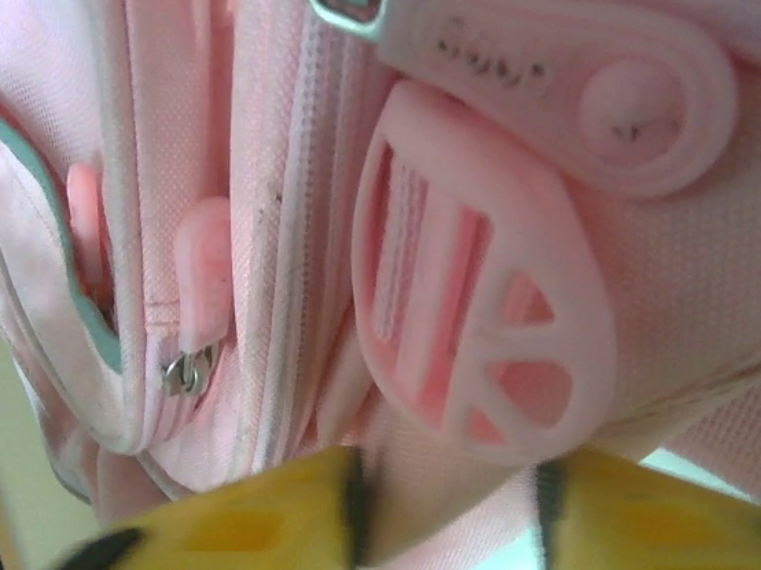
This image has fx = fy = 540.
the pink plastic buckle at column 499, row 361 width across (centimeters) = 3
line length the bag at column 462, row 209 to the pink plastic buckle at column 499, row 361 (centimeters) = 2
